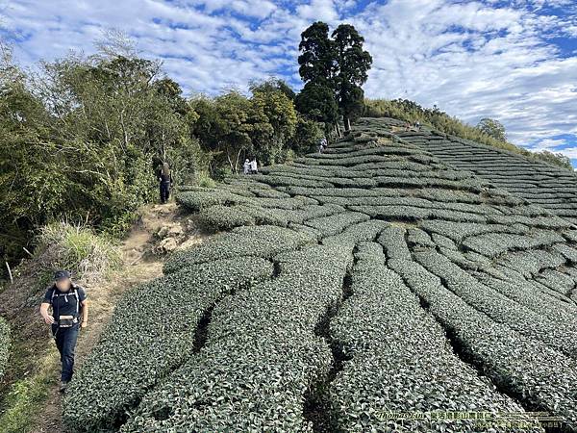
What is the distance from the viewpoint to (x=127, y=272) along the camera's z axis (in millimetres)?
11336

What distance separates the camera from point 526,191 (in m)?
32.1

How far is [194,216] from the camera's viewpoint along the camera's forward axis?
560 inches

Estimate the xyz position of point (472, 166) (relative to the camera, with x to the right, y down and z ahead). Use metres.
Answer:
(18.64, -5.01, 37.94)

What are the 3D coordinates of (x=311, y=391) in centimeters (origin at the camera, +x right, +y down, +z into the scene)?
(37, 285, 612)

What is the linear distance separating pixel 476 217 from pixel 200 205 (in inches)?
645

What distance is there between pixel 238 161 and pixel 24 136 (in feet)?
66.5

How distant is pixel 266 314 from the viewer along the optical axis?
7570mm

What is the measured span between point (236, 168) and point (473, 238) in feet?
62.9

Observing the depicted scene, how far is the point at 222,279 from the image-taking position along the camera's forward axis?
9.21 m

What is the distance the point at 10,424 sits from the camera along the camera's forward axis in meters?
6.16

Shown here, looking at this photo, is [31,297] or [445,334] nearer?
[445,334]

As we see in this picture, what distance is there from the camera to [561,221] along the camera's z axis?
2502cm

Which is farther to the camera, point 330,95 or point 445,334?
point 330,95

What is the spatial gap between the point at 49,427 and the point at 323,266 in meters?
7.06

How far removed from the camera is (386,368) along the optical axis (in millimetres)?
6086

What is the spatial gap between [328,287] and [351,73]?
40.5 meters

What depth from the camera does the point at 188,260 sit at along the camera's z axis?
10812mm

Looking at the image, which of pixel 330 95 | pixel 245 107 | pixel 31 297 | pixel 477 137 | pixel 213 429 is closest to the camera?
pixel 213 429

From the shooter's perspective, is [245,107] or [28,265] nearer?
[28,265]

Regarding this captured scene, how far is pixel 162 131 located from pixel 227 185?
510cm

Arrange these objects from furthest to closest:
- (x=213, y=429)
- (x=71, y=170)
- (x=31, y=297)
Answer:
(x=71, y=170) → (x=31, y=297) → (x=213, y=429)

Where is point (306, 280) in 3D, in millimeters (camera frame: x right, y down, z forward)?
(450, 1617, 9477)
